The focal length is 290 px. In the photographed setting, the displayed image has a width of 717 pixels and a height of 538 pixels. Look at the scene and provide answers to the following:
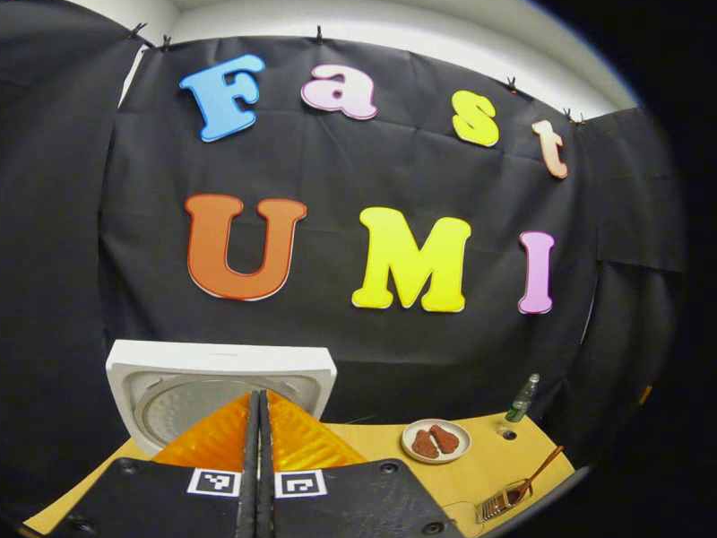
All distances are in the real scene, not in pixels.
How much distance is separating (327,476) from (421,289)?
28.17 inches

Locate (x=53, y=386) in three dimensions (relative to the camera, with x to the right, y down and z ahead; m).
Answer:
(-0.702, 0.351, 0.330)

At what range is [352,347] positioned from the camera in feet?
2.348

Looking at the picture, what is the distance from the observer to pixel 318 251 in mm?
706

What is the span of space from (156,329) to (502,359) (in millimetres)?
1036

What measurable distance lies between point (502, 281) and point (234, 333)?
772mm

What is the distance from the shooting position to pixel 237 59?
599mm

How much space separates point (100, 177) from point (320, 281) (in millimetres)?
678

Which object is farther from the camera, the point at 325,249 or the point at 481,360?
the point at 481,360

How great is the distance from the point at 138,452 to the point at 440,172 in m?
1.060

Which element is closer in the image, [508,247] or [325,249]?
[325,249]

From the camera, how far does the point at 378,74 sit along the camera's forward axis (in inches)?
27.62

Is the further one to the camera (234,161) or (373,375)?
(373,375)

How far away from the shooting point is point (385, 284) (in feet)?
2.417

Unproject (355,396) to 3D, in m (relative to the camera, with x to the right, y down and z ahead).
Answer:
(0.013, 0.393, 0.718)

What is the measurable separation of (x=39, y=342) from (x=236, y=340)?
20.40 inches

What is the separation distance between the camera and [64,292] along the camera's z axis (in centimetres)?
40.4

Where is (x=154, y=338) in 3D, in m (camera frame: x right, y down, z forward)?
(-0.533, 0.222, 0.604)

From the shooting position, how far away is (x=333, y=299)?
0.712 m

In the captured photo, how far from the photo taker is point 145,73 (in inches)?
20.17

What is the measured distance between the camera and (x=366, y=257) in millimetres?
729
